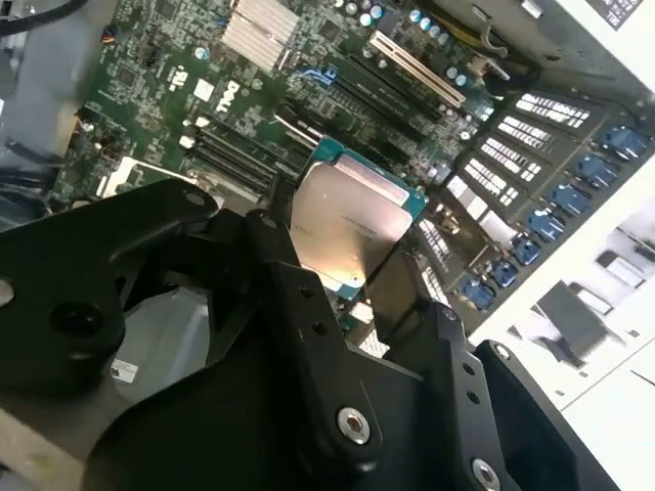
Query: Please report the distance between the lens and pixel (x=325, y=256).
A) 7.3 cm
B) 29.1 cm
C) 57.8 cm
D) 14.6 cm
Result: D) 14.6 cm
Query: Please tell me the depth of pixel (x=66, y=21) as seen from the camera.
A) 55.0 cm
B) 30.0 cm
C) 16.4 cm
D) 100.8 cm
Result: B) 30.0 cm
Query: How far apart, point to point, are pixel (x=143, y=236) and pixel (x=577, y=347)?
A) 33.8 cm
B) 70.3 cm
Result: A) 33.8 cm
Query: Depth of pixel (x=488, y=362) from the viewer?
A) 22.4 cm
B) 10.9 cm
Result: B) 10.9 cm
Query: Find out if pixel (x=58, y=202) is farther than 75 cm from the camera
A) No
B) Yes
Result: A) No
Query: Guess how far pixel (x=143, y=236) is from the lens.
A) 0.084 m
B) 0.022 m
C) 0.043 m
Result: A) 0.084 m
